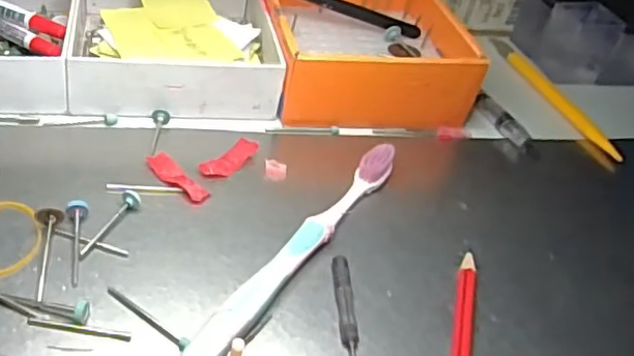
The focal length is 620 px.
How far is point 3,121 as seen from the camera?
335 mm

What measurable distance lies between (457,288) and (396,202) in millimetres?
59

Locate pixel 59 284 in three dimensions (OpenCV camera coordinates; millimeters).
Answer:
(-114, 48, 266)

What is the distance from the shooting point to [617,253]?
1.220ft

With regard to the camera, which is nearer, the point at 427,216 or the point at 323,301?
the point at 323,301

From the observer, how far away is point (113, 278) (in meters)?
0.275

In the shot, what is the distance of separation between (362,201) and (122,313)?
14.3 cm

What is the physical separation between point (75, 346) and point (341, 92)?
0.214 metres

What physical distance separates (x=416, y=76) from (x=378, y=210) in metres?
0.091

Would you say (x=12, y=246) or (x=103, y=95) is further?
(x=103, y=95)

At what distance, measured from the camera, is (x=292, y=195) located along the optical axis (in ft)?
1.121

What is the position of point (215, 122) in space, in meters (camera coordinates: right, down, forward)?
(-0.064, -0.035, 0.384)

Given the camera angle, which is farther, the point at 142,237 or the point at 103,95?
the point at 103,95

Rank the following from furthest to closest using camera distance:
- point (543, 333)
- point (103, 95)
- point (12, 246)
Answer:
point (103, 95) > point (543, 333) > point (12, 246)

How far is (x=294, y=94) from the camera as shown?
0.380 meters

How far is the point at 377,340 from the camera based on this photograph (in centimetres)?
28.7

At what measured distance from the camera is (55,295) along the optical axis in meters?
0.262

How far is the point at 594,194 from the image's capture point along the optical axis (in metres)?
0.414

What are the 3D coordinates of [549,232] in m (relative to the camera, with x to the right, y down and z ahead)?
(0.115, 0.025, 0.367)

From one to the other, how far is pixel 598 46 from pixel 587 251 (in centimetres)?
19.2

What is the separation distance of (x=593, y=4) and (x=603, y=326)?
10.33 inches

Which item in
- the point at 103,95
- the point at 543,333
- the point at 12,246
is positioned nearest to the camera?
the point at 12,246

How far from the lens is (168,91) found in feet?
1.183
